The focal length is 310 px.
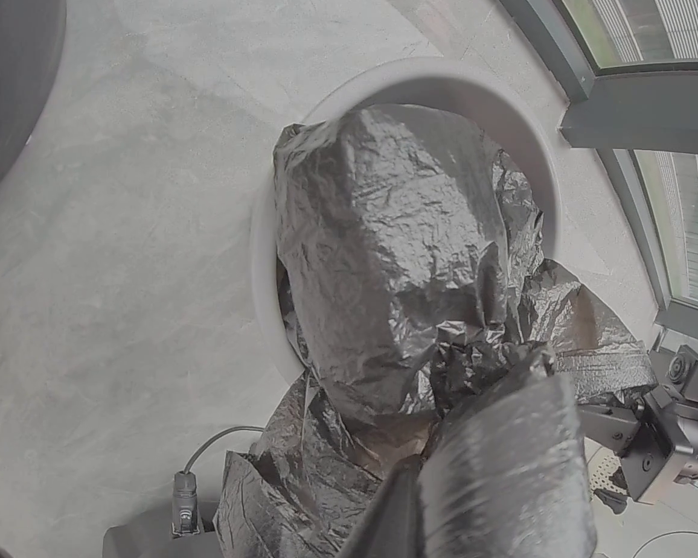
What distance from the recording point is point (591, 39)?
0.391 meters

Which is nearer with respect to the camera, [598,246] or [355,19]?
[355,19]

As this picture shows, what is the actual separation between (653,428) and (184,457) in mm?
513

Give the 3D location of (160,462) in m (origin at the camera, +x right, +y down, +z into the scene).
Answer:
(-0.268, 0.239, 0.364)

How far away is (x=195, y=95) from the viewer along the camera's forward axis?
0.956 feet

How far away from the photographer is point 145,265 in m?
0.316

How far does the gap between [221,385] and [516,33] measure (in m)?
0.702

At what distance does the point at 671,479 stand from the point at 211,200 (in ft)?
1.481

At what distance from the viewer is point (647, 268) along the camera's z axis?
2.795ft

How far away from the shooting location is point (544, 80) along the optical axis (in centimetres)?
44.6

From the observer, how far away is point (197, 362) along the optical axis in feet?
1.185

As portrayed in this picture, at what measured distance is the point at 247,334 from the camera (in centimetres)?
37.9

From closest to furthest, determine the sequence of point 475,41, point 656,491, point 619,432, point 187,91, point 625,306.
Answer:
point 656,491, point 619,432, point 187,91, point 475,41, point 625,306

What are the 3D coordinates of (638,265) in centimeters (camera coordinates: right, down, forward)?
(102.9, -6.8, 81.6)

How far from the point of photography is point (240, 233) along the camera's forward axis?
349mm

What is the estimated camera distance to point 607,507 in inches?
40.96

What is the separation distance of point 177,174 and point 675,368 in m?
0.465

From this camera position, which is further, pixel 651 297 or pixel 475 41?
pixel 651 297

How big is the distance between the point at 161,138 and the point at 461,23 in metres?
0.423

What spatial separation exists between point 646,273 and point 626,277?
24.9cm

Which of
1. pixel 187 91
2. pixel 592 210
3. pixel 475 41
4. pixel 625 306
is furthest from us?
pixel 625 306

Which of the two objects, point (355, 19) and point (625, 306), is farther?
point (625, 306)

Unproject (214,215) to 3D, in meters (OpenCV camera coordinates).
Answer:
(-0.147, -0.068, 0.333)
